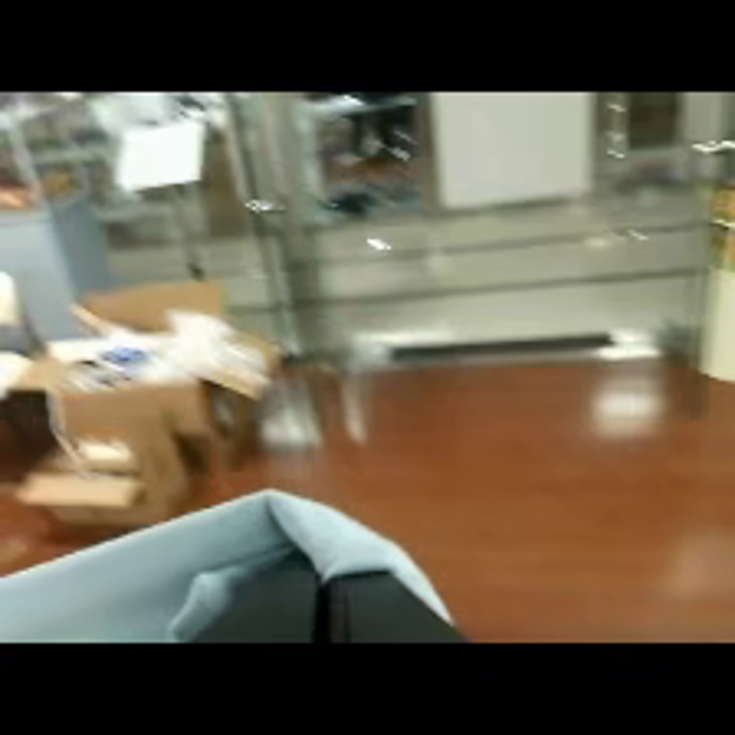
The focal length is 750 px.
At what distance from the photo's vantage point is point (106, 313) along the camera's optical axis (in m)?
2.434

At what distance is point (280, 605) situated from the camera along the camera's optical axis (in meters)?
0.147

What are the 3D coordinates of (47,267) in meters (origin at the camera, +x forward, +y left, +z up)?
(2.506, 0.904, 0.470)

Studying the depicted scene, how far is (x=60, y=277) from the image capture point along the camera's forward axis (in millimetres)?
2518

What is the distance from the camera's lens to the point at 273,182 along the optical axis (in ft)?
8.612

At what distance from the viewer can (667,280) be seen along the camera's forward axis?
266.7cm

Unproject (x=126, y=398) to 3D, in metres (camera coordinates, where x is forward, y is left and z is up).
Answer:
(2.106, 0.540, 0.027)

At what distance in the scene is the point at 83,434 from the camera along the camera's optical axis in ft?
7.144

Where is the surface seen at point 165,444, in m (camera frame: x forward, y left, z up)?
(2.153, 0.439, -0.104)

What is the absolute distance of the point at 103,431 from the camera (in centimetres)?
216.5

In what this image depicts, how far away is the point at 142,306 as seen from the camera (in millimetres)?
2402

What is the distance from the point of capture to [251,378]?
219.4 cm
